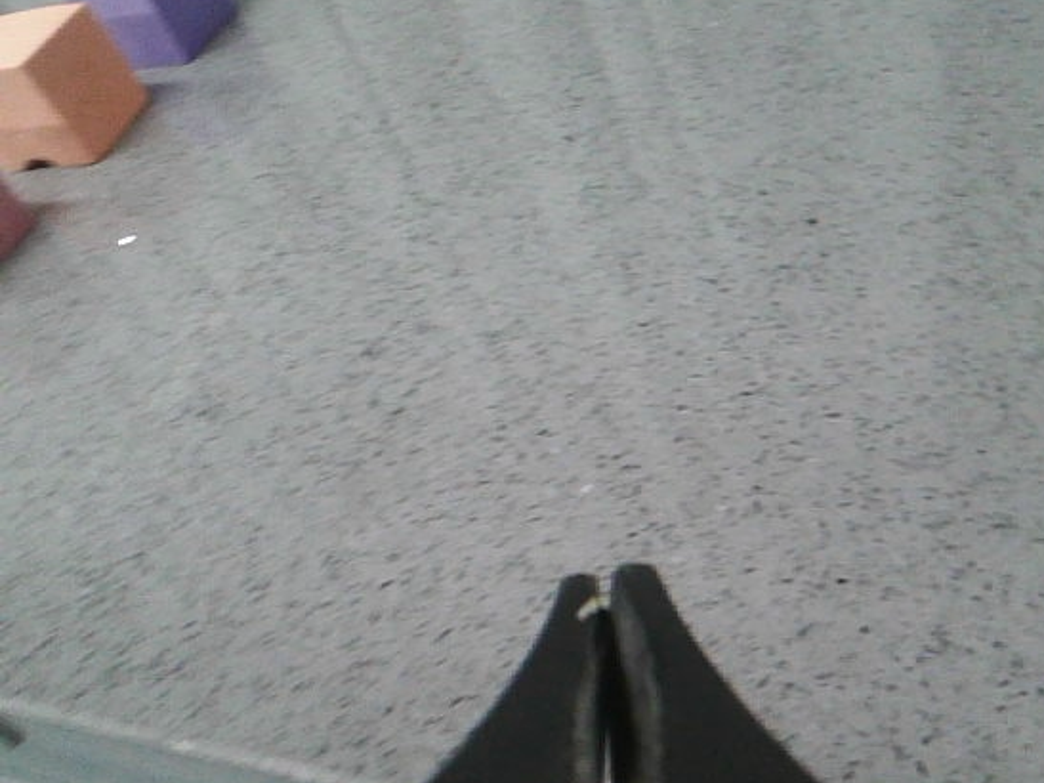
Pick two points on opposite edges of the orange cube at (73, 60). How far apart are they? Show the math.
Real size ≈ 8.0 cm
Opposite edges: (73, 4), (73, 165)
Apparent size = 165 - 4 = 161 px
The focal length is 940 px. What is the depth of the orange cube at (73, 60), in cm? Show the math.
Depth = focal length × real size / apparent size = 940 × 8.0 / 161 = 46.7 cm
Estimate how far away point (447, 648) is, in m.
0.26
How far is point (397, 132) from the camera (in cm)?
44.8
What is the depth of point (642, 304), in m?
0.33
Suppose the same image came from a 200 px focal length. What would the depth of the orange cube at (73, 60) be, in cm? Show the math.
Depth = focal length × real size / apparent size = 200 × 8.0 / 161 = 9.9 cm
